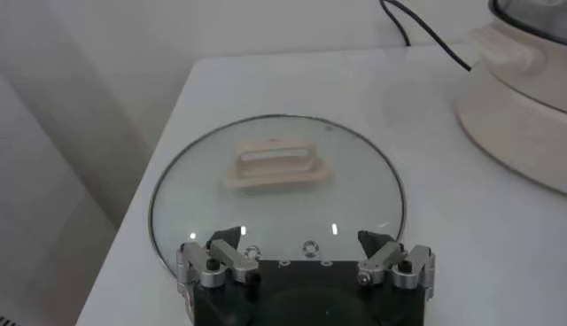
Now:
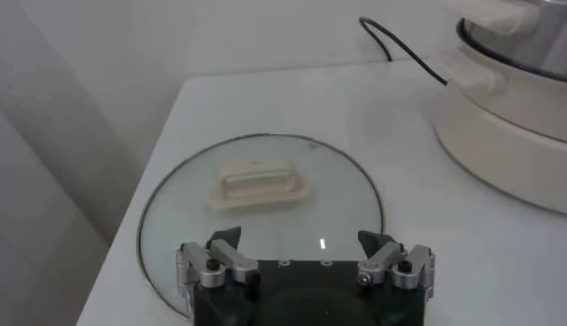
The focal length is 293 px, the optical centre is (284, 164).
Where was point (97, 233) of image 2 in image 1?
[105, 216]
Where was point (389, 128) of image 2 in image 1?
[408, 112]
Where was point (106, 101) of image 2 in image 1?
[116, 81]
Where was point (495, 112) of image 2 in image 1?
[529, 93]
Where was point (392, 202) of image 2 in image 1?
[413, 187]
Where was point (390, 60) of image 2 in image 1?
[408, 45]
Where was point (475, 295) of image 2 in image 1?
[503, 284]
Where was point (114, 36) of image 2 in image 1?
[126, 13]
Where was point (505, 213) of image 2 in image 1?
[533, 201]
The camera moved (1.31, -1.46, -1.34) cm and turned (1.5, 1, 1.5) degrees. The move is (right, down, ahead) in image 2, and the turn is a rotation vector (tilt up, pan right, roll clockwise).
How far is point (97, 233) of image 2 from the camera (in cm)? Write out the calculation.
Match in image 1: (105, 216)
Lens distortion: small
Without the rotation = (105, 216) rotated by (-1.5, -1, -1.5) degrees = (98, 229)
Shift in y = 229 - 233 = -4 px, too small to triangulate
Estimated depth ~ 74.0 cm
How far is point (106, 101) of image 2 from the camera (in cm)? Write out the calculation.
Match in image 1: (116, 81)
Lens distortion: small
Without the rotation = (116, 81) rotated by (-1.5, -1, -1.5) degrees = (108, 93)
Shift in y = 93 - 101 = -8 px, too small to triangulate
Estimated depth ~ 63.9 cm
